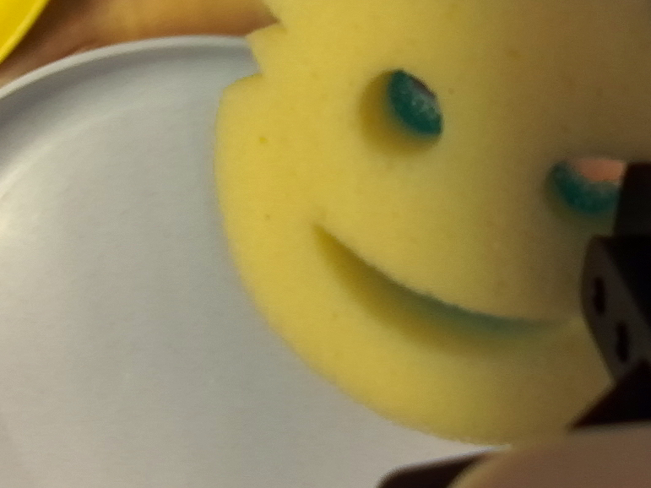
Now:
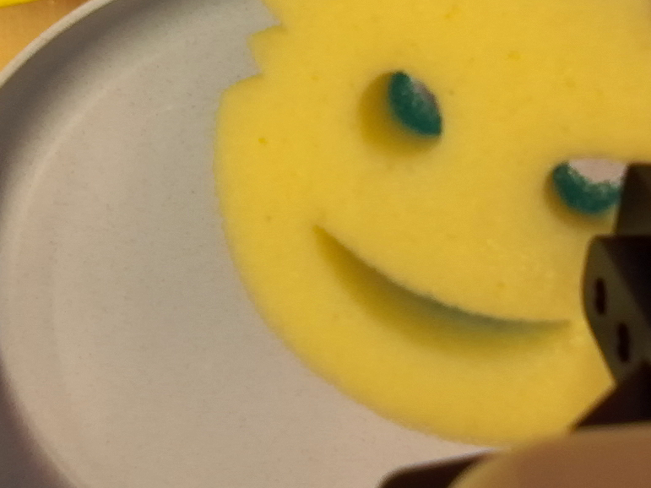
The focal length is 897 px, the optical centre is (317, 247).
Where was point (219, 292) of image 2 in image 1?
[137, 363]
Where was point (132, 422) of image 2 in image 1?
out of view
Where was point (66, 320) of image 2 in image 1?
[8, 405]
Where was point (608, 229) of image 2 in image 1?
moved
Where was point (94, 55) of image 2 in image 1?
out of view
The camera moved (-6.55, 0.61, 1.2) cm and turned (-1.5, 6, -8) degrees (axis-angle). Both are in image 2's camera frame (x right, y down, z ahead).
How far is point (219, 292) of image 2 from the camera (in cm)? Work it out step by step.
Match in image 1: (137, 363)
Lens distortion: small
Without the rotation = (137, 363) rotated by (1.5, -6, 8) degrees = (24, 309)
Disparity in x = 24 - 219 = -195 px
Pixels from centre = 24 - 317 = -293 px
Depth = (focal length * move right - pixels from centre * move ahead) / disparity = (897 * (-6.55) - (-293) * 1.2) / (-195) = (-5875.35 - (-351.6)) / (-195) = -5523.75 / (-195) = 28.3 cm
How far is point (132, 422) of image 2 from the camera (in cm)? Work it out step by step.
Match in image 1: out of view, so can't triangulate
Estimated depth ≈ 30.8 cm
